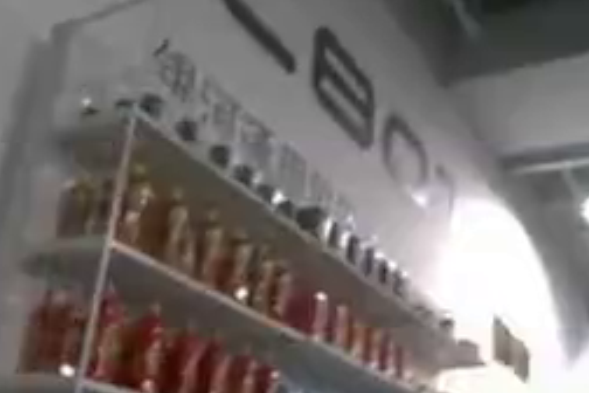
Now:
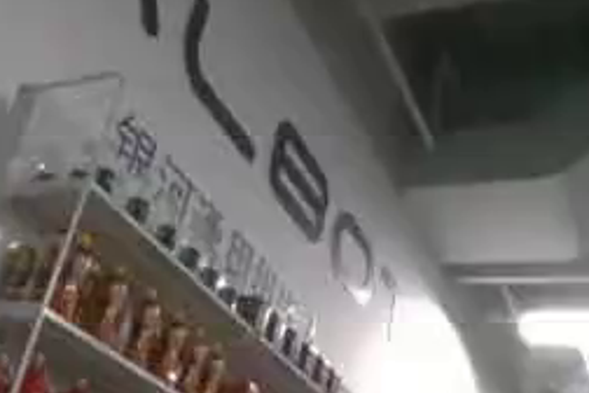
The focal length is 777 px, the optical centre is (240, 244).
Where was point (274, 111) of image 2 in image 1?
[310, 18]
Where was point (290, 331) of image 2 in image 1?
[352, 238]
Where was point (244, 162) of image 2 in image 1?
[285, 74]
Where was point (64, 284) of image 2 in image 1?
[125, 214]
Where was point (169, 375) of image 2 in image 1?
[239, 293]
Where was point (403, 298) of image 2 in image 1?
[461, 194]
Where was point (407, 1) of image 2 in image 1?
out of view
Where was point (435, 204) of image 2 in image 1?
[485, 94]
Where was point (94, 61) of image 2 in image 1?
out of view
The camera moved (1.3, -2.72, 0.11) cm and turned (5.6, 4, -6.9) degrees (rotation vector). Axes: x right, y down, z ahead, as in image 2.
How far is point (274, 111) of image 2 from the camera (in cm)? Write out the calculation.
Same point in image 1: (310, 18)
Lens distortion: small
With the camera's turn undone = (310, 18) rotated by (-5.6, -4, 6.9) degrees = (276, 106)
Shift in y = 106 - 111 = -5 px, too small to triangulate
Estimated depth: about 362.1 cm
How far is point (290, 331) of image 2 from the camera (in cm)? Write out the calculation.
Same point in image 1: (352, 238)
Lens distortion: small
With the camera's turn undone = (352, 238) rotated by (-5.6, -4, 6.9) degrees = (293, 324)
Shift in y = 324 - 331 = -7 px, too small to triangulate
Estimated depth: about 300.3 cm
